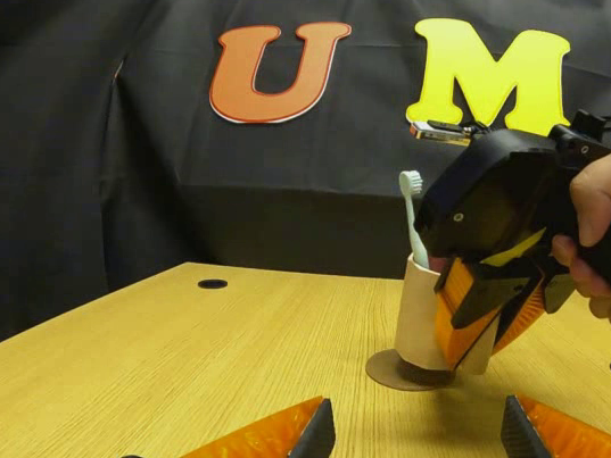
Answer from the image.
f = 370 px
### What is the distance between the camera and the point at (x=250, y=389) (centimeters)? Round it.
The point at (x=250, y=389) sits 29 centimeters from the camera.

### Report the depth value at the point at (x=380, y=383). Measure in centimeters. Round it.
The depth of the point at (x=380, y=383) is 30 centimeters.

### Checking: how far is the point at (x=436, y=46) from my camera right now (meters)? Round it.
From the viewpoint of this photo, the point at (x=436, y=46) is 0.64 meters away.

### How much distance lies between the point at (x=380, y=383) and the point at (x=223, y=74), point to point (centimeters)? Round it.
The distance of the point at (x=380, y=383) from the point at (x=223, y=74) is about 73 centimeters.

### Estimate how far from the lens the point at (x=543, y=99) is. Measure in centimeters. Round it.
From where the picture was taken, the point at (x=543, y=99) is about 59 centimeters away.

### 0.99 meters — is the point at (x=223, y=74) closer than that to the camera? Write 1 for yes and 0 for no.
1

